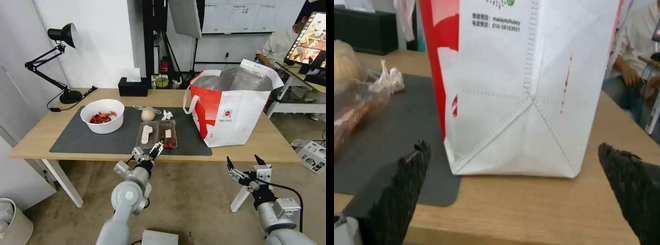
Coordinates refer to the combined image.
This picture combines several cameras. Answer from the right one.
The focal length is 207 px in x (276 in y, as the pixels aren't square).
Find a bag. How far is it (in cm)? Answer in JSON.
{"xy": [515, 81], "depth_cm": 26.3}
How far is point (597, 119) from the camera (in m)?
0.498
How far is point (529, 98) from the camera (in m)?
0.271
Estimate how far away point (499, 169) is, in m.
0.300
